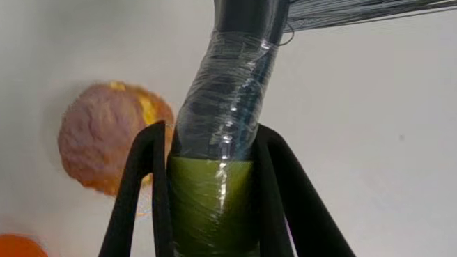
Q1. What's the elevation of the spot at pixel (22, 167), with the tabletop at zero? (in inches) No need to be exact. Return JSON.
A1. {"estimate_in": 0}

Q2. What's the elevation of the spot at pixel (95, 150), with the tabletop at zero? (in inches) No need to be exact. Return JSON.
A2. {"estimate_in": 2}

